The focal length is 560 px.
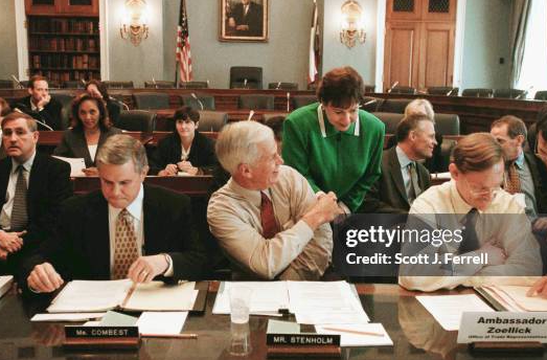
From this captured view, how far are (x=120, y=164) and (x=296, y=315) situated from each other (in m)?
0.81

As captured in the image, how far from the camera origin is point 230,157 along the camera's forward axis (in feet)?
6.53

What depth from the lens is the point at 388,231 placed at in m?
2.97

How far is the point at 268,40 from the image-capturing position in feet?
38.7

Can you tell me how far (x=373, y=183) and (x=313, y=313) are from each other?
157cm

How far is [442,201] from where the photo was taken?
6.73 feet

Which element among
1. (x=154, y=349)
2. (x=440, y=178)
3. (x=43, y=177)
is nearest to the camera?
(x=154, y=349)

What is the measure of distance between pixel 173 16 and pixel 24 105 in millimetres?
5922

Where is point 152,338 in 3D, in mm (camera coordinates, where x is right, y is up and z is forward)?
(-306, -400, 1426)

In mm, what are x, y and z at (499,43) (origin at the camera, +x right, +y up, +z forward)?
(4765, 2879, 11816)

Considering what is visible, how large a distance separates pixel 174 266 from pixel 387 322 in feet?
2.33

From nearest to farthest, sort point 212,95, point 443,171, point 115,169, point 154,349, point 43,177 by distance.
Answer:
point 154,349
point 115,169
point 43,177
point 443,171
point 212,95

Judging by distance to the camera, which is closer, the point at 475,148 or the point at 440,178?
the point at 475,148

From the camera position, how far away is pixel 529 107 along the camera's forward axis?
6.60m

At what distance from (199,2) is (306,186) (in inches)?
403

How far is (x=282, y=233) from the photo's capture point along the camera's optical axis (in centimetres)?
197

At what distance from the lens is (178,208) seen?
2069 mm

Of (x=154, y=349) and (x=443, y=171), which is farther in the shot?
(x=443, y=171)

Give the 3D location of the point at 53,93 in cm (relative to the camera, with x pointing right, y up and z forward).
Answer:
(-323, 127, 827)

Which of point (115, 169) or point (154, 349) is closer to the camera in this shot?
point (154, 349)

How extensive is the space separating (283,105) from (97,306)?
8.40 meters

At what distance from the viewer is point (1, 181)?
309 cm

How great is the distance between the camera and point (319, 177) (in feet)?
9.04
